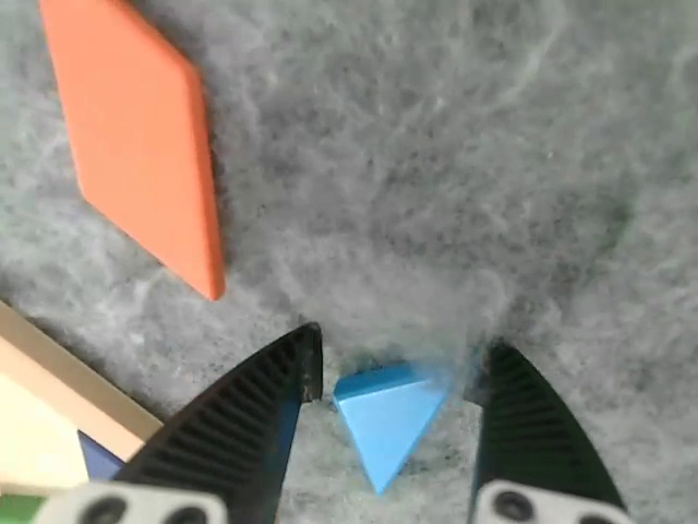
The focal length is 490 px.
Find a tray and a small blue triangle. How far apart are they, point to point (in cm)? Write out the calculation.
Tray: at (64, 381), depth ≈ 12.1 cm
Small blue triangle: at (388, 411), depth ≈ 11.9 cm
Gap in the image plane ≈ 8.0 cm
Depth gap = 12.1 - 11.9 = 0.2 cm
Total distance = sqrt(gap in the image plane^2 + depth gap^2) = sqrt(8.0^2 + 0.2^2) = 8.0 cm
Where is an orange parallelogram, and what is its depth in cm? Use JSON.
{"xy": [137, 138], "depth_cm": 9.6}
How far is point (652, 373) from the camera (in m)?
0.118
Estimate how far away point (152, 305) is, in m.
0.120
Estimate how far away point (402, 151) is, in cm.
10.2
